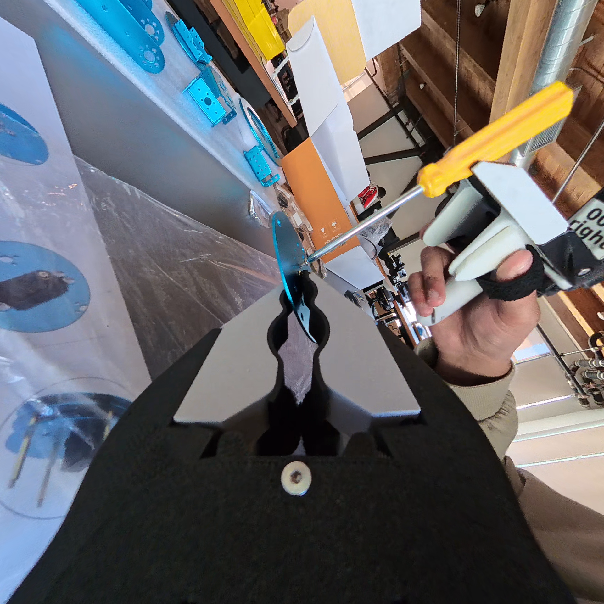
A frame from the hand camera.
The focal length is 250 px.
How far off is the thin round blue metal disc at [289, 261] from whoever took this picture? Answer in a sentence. From the viewpoint of this photo, the thin round blue metal disc at [289, 261] is 12.6 cm away.
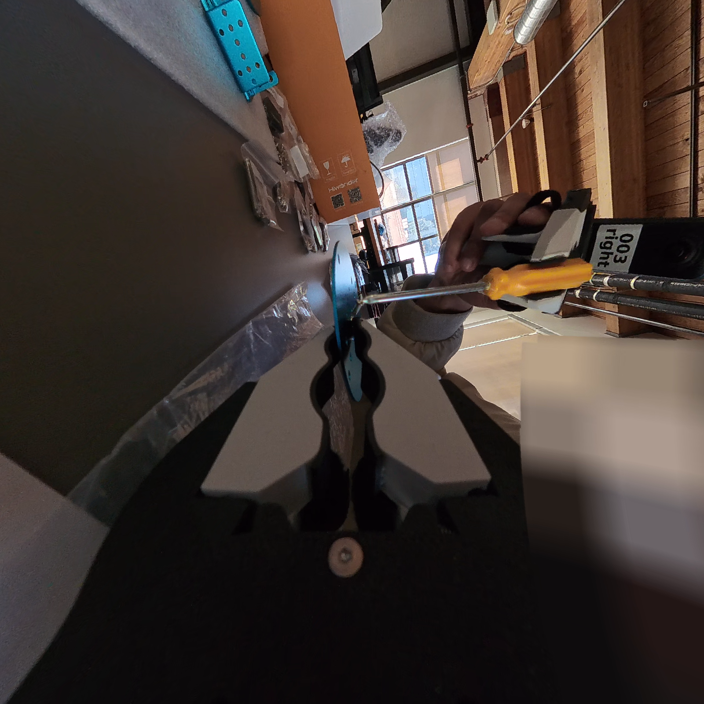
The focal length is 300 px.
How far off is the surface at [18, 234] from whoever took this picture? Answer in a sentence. From the viewpoint of this photo, the surface at [18, 234] is 7.3 cm away.
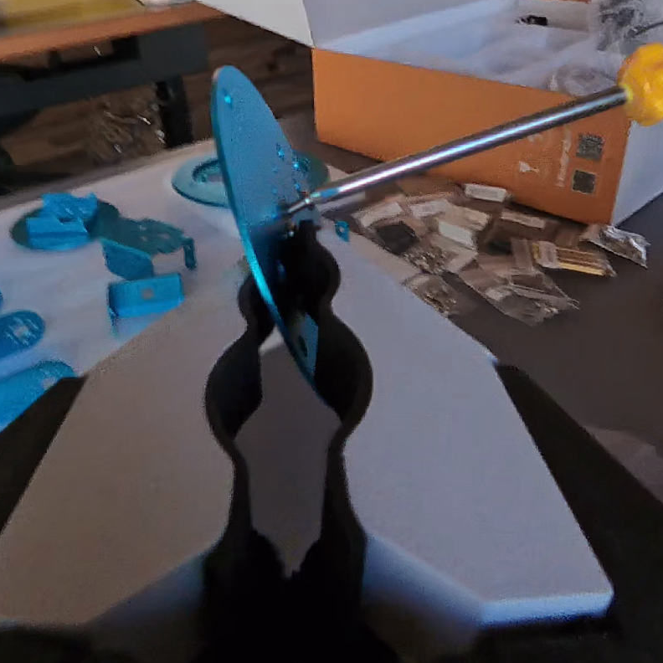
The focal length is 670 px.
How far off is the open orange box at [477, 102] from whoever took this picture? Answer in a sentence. From the viewpoint of this photo, the open orange box at [477, 102] is 49.3 cm away.
